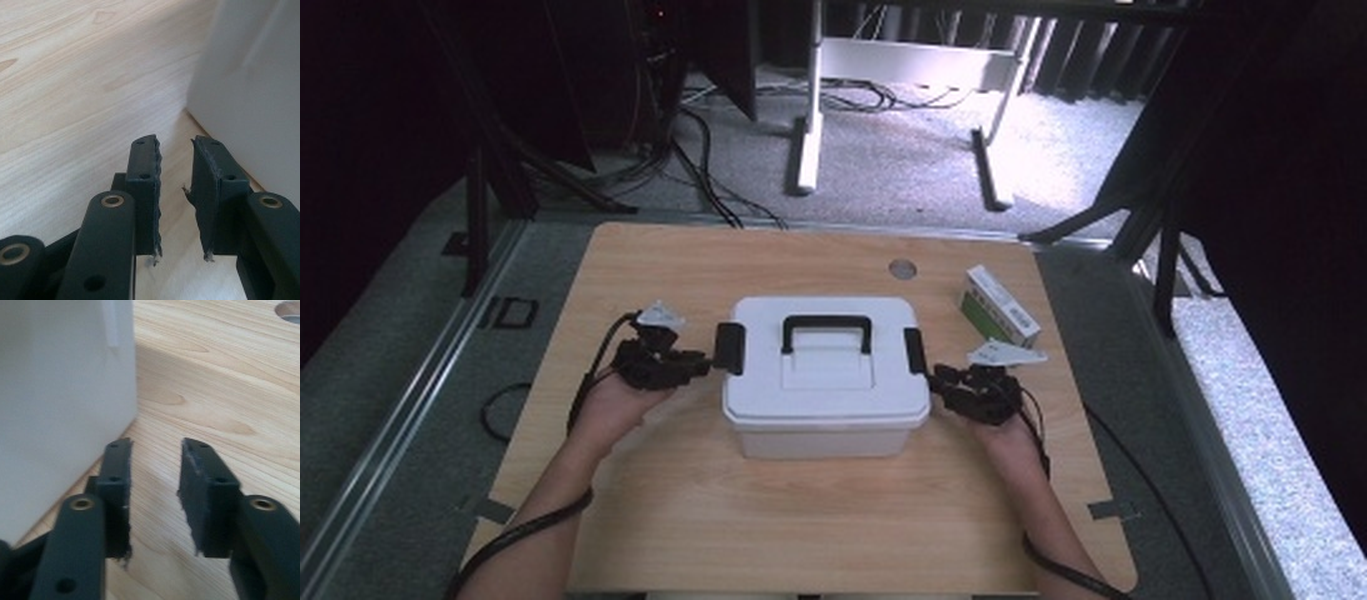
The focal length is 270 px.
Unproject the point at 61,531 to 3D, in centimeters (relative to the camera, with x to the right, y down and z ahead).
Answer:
(-2.0, 1.9, 6.1)

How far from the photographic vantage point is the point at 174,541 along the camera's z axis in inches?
5.27

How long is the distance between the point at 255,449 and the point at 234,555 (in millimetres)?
101

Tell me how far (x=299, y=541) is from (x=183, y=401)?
0.144 m

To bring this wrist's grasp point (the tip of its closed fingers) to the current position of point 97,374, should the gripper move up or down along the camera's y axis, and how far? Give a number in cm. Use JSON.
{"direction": "up", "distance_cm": 4.3}

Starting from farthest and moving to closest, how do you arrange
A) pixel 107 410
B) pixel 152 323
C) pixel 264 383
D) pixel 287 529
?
pixel 152 323, pixel 264 383, pixel 107 410, pixel 287 529

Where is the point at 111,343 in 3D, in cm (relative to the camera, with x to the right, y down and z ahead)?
(-1.8, -5.1, 12.8)

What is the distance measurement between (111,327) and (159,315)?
0.558 feet

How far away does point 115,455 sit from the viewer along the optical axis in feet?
0.298

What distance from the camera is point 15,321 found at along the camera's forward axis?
0.083 meters

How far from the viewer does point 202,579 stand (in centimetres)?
12.3

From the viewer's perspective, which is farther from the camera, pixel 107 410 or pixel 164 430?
pixel 164 430

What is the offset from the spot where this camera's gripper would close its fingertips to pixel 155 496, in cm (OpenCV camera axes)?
(0.3, 1.9, 3.6)

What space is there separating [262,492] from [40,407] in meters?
0.120

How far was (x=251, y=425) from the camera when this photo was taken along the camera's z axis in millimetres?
179

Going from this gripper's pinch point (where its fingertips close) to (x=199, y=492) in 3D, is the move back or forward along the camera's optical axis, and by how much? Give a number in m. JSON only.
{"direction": "back", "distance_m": 0.030}

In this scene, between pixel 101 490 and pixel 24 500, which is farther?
pixel 24 500

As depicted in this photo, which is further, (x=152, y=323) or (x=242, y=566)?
(x=152, y=323)

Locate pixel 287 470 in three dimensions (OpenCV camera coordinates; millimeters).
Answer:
(76, 12, 158)

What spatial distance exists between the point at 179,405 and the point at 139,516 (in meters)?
0.087

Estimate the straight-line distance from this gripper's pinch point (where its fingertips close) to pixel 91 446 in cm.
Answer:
4.9

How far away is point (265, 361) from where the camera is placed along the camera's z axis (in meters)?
0.219

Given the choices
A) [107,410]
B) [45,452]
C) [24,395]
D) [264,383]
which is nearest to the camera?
[24,395]

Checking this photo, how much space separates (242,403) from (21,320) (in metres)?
0.150

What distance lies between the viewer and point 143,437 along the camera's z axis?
6.87 inches

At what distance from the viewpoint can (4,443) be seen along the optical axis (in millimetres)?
99

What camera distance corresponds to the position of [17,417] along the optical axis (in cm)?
9.9
